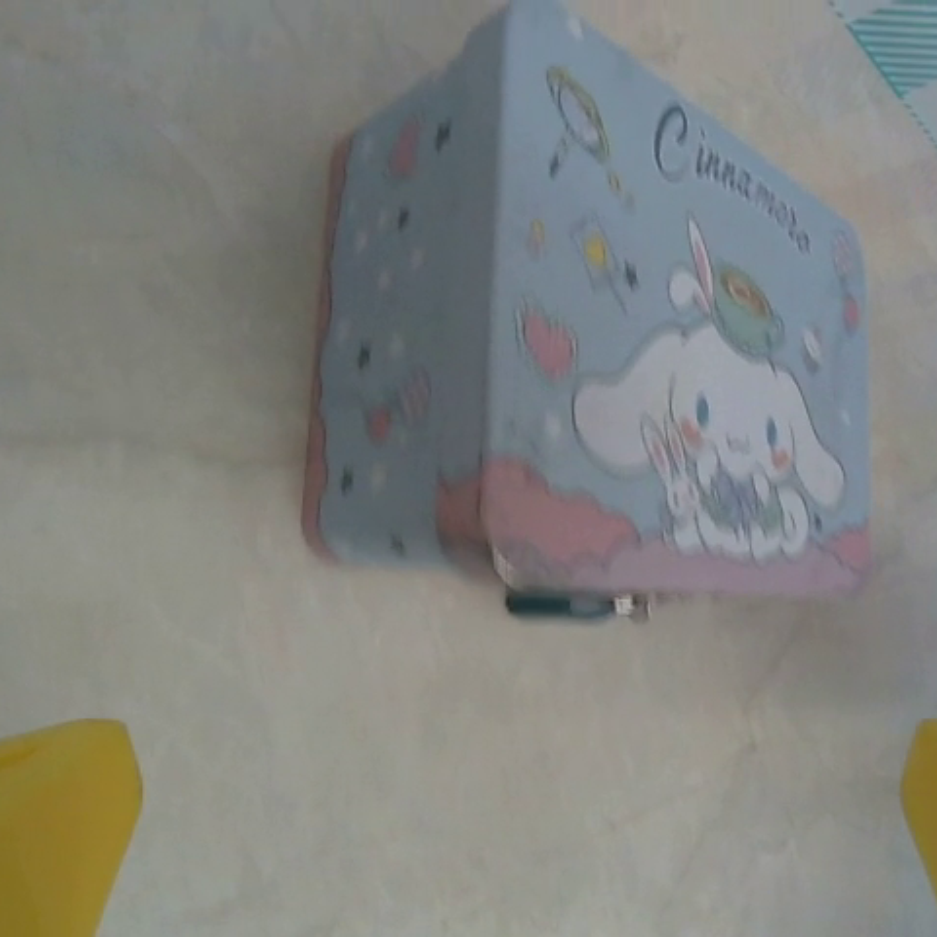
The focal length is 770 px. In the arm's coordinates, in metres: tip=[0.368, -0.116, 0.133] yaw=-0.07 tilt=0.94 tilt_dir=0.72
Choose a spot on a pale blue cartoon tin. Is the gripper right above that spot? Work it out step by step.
Pale blue cartoon tin: pixel (592, 381)
Where the gripper would land: (167, 684)
Error right in the image: about 0.058 m
Error up in the image: about 0.065 m
Image right, in the arm's axes = (cos(yaw), sin(yaw)) = (cos(-0.07), sin(-0.07)) = (0.998, -0.070)
Image up, in the arm's axes = (-sin(yaw), cos(yaw)) = (0.070, 0.998)
Move = error right * image right + error up * image up = 0.058 * (0.998, -0.070) + 0.065 * (0.070, 0.998) = (0.062, 0.061) m
New position = tip + move = (0.368, -0.116) + (0.062, 0.061) = (0.430, -0.055) m
Length of the move = sqrt(0.062^2 + 0.061^2) = 0.087 m
Lined up (within 0.02 m)? 0.087 >= 0.02, so no
